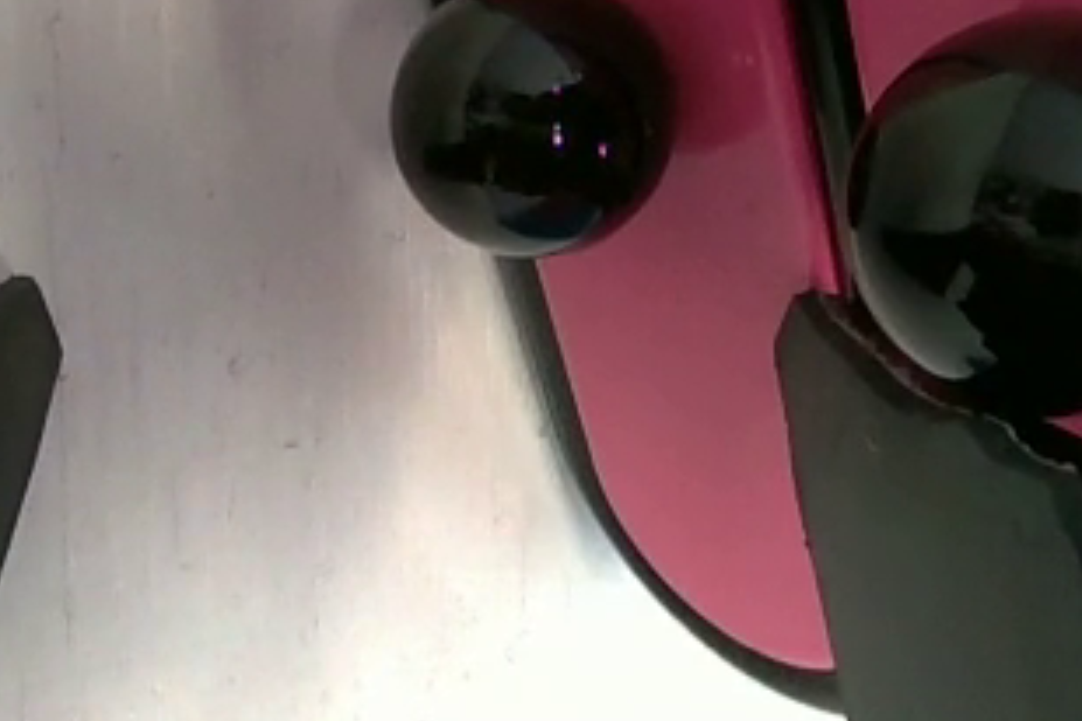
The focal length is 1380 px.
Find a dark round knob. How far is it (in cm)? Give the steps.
Position in the image: (1062, 180)
Endpoints: (1059, 19), (1059, 414)
Span in pixels = 414 - 19 = 395 px
Real span ≈ 2.8 cm
Depth = focal length × real span / span in pixels = 1380 × 2.8 / 395 = 9.8 cm
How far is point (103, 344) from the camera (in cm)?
15.5
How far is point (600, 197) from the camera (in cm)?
14.0
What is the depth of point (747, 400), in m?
0.159
